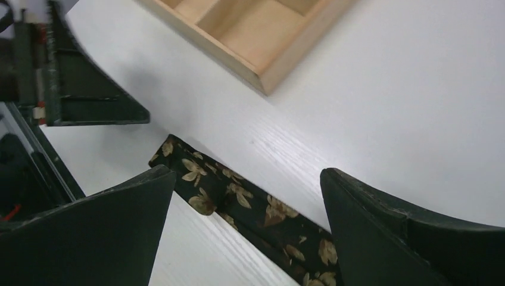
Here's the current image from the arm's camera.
Input: From the fingertips, how far forward (along the gripper axis) is the tray at (258, 34)?
Output: Measured along the approach axis, the fingertips are short of the tray at (258, 34) by 23.7 cm.
Input: Is the tray at (258, 34) right of the gripper or left of it?
Output: To reach the tray at (258, 34), the hand has to go right.
Input: Tell me which way, left or right, the TCP should go for the strip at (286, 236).
Output: To reach the strip, the hand has to go right.
Input: So how far away from us is the strip in this picture?
Output: Measured from the camera, the strip is 23.8 cm away.
